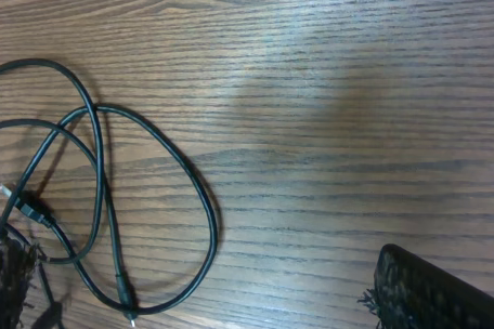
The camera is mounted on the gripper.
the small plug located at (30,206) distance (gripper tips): 21 centimetres.
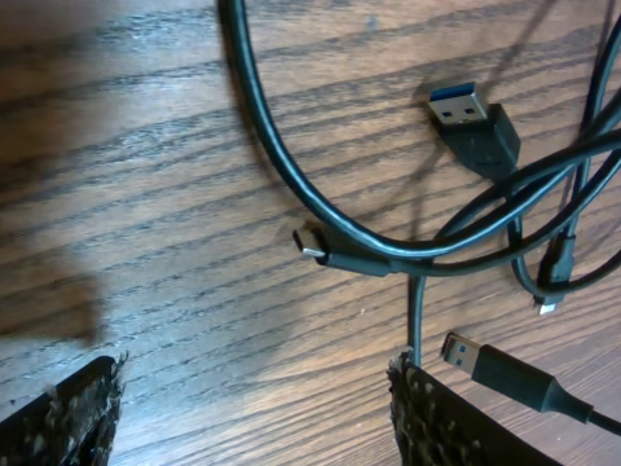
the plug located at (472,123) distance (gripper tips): 9 centimetres.
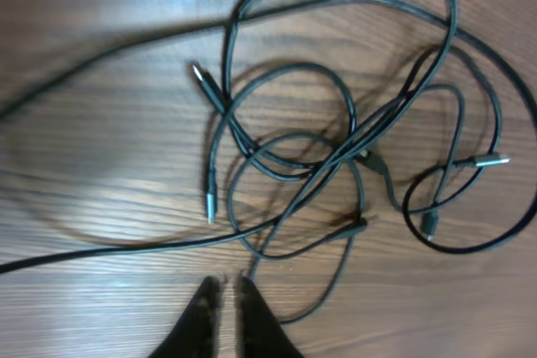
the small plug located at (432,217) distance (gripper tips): 29 centimetres.
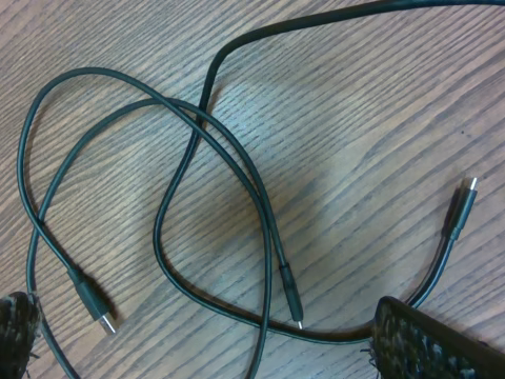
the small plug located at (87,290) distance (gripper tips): 15 centimetres.
